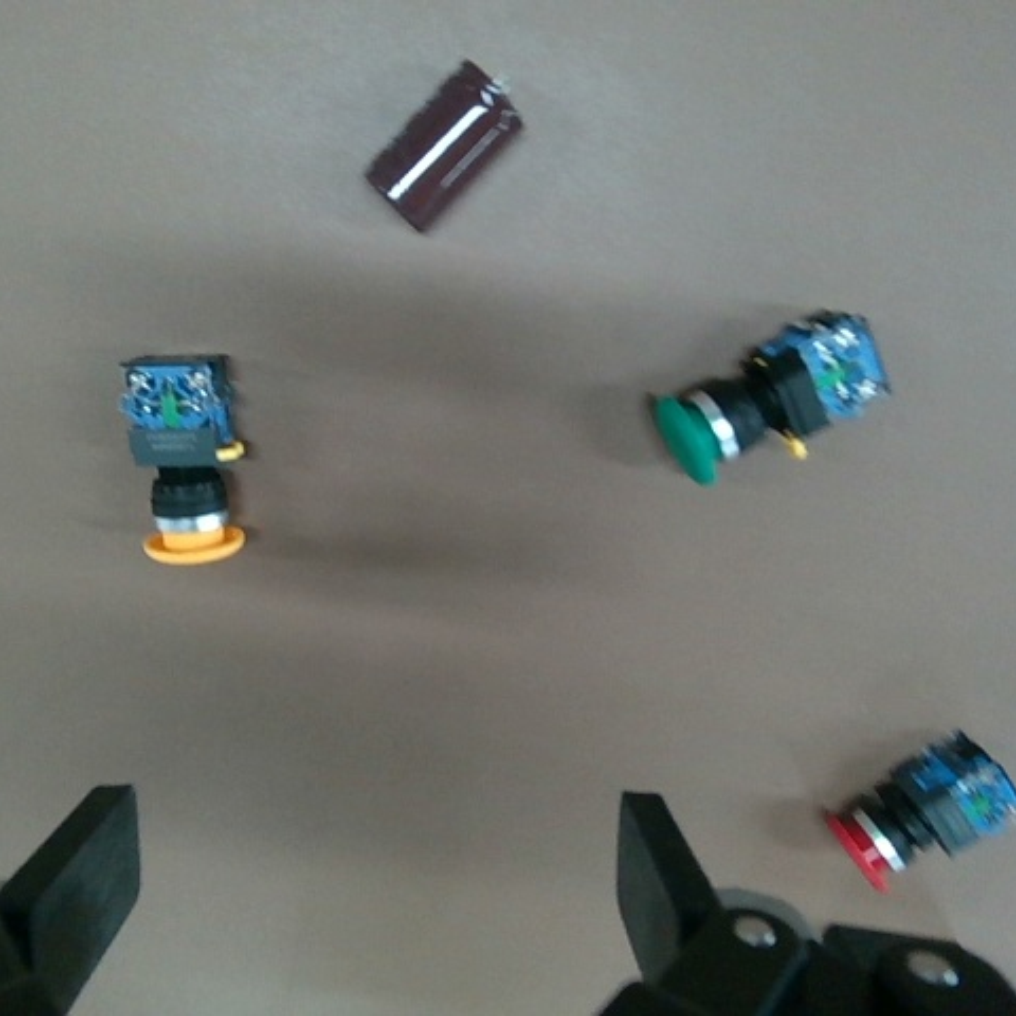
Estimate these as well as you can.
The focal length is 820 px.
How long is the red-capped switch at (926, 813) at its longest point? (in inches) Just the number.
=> 3.1
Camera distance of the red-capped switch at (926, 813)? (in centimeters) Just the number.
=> 37.1
